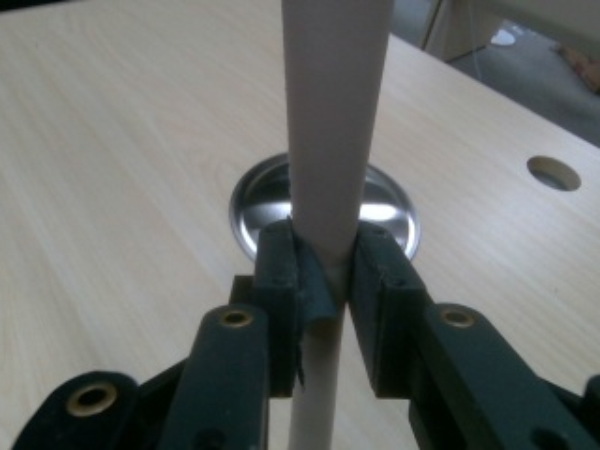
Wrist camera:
At what distance from the camera does the surface at (390,105) appear? Answer: 43.0 centimetres
Please identify which of the surface at (128,30) and the surface at (15,132) is nearest the camera. Answer: the surface at (15,132)
Let me check the distance from the surface at (390,105) to the surface at (539,53). Answer: 219.1 centimetres
Range to the surface at (124,278)? Answer: 25.8 centimetres
The surface at (36,38) — depth? Answer: 43.1 centimetres
